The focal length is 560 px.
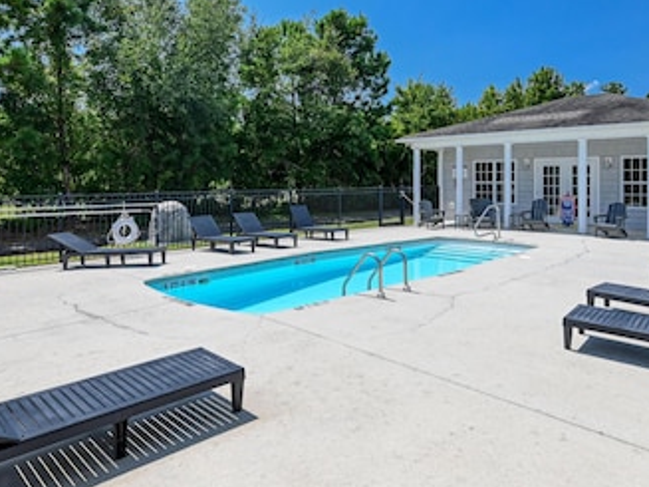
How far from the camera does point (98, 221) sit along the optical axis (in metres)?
18.1

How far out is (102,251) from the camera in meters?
11.4

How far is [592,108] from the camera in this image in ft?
61.2

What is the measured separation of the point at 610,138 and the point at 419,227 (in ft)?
22.1

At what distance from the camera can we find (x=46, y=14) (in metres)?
18.3

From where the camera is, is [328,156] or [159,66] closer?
[159,66]

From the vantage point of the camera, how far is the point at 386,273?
11705 mm

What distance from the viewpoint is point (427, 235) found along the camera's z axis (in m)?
16.7

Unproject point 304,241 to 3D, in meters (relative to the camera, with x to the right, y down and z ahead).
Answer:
(-0.50, -0.09, 15.15)

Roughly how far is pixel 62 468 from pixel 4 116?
17.9m

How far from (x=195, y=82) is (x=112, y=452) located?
18101mm

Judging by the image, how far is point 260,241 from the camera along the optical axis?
606 inches

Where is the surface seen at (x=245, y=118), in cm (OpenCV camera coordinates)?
(-355, -571, 2546)

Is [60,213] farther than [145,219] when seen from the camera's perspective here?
No

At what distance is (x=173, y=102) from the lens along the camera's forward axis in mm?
19894

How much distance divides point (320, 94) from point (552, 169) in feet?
40.7

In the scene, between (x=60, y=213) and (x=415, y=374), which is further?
(x=60, y=213)

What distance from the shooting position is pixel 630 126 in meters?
14.9

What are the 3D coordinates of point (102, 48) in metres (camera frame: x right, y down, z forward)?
(-7.65, -6.77, 19.58)

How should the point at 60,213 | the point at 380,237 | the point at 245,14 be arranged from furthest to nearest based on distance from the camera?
the point at 245,14
the point at 380,237
the point at 60,213

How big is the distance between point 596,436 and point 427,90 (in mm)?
32944

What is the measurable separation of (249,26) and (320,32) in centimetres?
532

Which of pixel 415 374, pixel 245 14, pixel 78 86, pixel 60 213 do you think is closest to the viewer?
pixel 415 374
